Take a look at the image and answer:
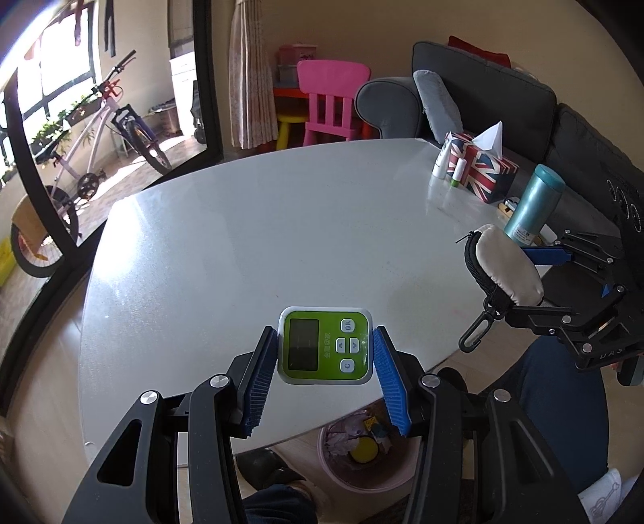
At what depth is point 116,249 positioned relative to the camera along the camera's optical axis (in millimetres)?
316

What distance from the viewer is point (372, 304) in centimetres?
27.8

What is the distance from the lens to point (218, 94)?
1089 mm

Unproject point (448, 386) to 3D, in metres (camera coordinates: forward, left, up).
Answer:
(0.071, -0.042, -0.039)

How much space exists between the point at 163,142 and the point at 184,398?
262.9 cm

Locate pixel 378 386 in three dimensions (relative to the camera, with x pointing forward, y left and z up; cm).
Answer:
(21.8, -5.0, -10.9)

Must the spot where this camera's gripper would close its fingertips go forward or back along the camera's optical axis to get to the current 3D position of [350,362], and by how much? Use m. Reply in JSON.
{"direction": "back", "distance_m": 0.018}

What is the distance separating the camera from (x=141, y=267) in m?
0.29

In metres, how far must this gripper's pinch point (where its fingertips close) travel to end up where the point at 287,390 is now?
0.12

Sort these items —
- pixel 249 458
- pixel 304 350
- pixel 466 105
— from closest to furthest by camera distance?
pixel 304 350 < pixel 249 458 < pixel 466 105

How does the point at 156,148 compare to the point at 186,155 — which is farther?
the point at 186,155

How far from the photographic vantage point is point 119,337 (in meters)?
0.22

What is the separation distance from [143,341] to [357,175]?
1.509 ft

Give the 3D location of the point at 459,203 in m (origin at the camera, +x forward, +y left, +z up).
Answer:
(0.432, -0.269, 0.140)

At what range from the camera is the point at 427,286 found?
0.30 m

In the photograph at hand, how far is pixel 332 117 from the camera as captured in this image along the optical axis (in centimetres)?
108.1

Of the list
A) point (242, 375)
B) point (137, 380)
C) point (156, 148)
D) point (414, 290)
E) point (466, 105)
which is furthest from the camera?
point (156, 148)

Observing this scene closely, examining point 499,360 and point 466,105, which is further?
point 466,105

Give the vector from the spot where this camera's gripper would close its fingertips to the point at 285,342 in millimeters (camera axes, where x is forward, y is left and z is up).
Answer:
(-14, 20, 1)

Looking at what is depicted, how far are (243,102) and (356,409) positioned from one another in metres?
1.45

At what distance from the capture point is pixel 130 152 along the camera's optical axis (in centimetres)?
164.3

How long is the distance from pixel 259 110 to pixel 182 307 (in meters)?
1.31

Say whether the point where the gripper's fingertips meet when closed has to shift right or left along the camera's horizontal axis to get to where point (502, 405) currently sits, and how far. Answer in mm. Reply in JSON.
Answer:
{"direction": "right", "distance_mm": 58}

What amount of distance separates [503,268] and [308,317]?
146mm

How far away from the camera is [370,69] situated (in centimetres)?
81.1

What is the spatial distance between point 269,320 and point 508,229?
43.7cm

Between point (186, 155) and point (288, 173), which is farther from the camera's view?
point (186, 155)
